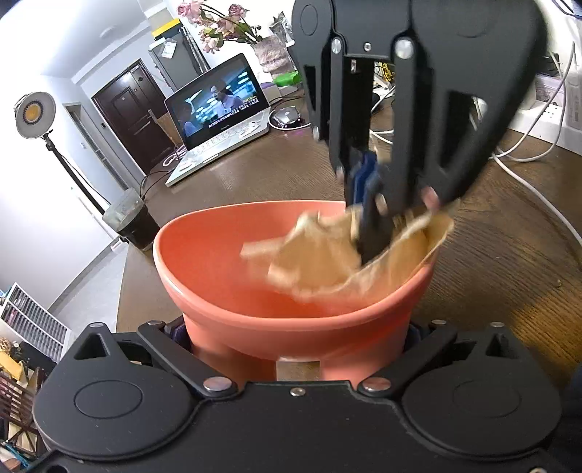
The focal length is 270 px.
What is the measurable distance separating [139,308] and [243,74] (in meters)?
0.698

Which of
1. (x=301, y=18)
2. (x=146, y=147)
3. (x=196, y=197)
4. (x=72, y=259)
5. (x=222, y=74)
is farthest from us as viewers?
(x=146, y=147)

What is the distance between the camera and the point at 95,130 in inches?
105.46

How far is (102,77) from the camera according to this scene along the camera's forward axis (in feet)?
8.275

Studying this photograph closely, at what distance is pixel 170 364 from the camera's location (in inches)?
2.56

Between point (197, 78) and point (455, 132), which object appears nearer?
point (455, 132)

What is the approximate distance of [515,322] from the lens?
0.427 ft

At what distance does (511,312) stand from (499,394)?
0.131 m

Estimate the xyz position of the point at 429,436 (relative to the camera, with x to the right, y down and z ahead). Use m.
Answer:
(0.026, 0.039, 0.039)

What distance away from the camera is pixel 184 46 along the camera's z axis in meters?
2.116

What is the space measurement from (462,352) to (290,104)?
2.508 ft

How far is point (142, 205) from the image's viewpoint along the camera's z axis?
46.7cm

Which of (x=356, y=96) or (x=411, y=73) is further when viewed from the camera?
(x=356, y=96)

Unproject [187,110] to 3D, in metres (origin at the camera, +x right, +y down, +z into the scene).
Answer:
(-0.358, -0.417, 0.756)

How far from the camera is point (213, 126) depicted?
2.573 feet

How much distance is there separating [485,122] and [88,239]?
11.578 feet

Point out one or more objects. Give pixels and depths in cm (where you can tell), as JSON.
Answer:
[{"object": "bowl", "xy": [232, 262]}, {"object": "open laptop", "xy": [222, 108], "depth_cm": 75.6}, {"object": "tabletop", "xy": [490, 262], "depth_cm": 16.8}, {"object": "dark glass", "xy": [133, 225]}, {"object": "lamp", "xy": [35, 114]}]

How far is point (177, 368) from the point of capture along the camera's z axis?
0.064 metres
